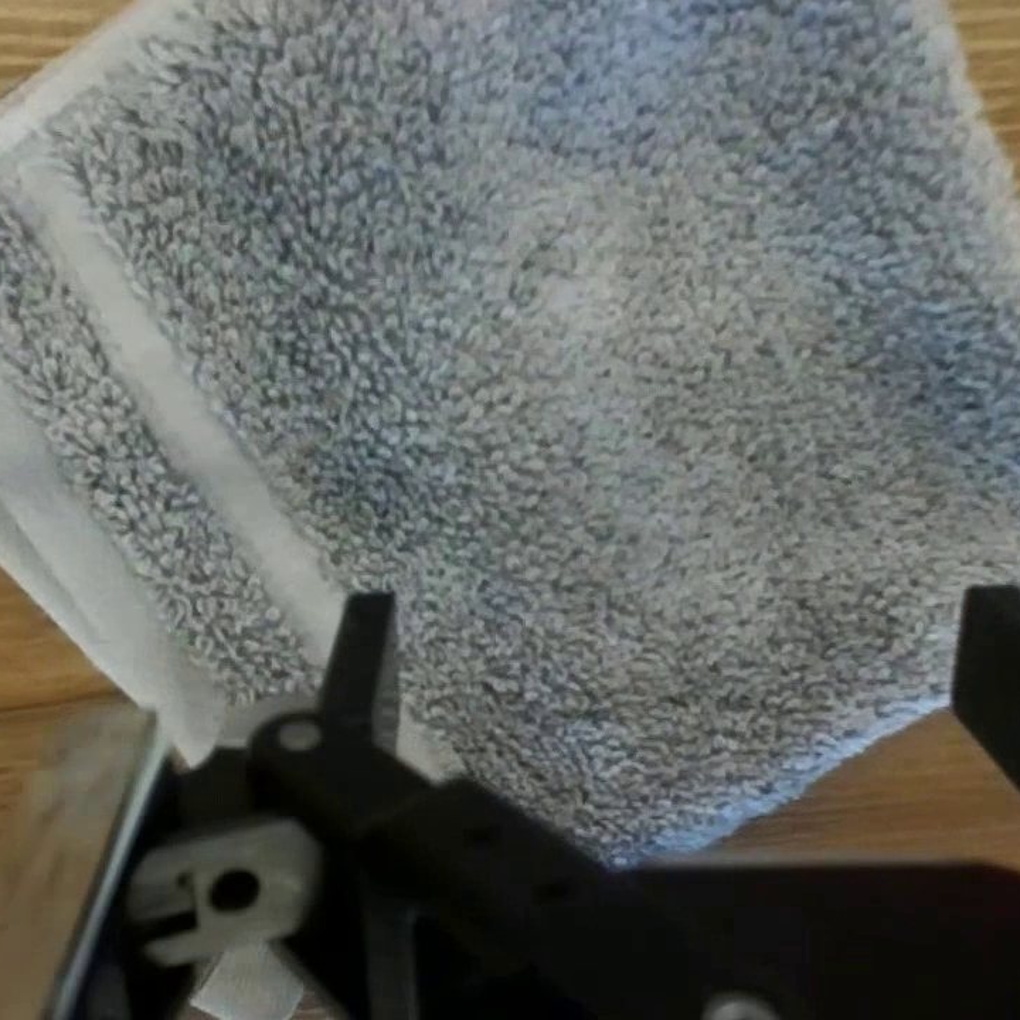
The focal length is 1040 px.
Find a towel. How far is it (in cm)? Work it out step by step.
Pixel: (510, 309)
Opposite edges: (28, 587), (1010, 177)
Apparent span = √((1010 − 28)² + (587 − 177)²) = 1064 px
Actual span ≈ 19.3 cm
Distance = focal length × actual span ÷ apparent span = 1040 × 19.3 ÷ 1064 = 18.9 cm
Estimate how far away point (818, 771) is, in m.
0.22
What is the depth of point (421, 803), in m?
0.09
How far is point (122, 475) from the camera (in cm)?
18.6
